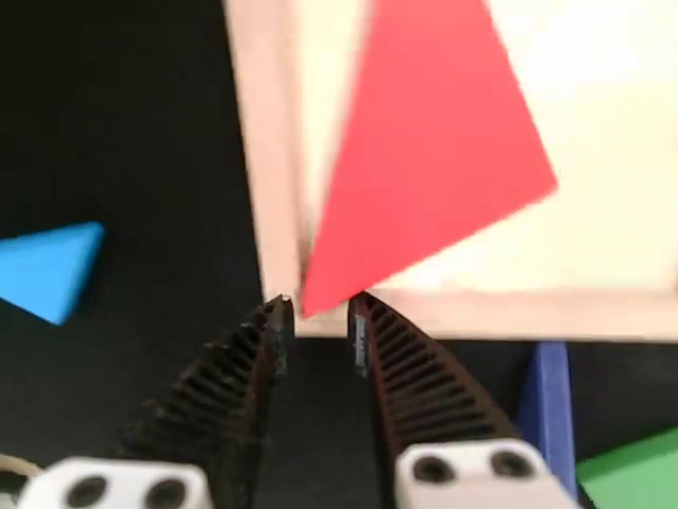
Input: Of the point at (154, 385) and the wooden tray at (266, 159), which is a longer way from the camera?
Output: the point at (154, 385)
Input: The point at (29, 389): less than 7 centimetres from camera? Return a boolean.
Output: false
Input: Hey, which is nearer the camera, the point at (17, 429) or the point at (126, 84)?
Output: the point at (126, 84)
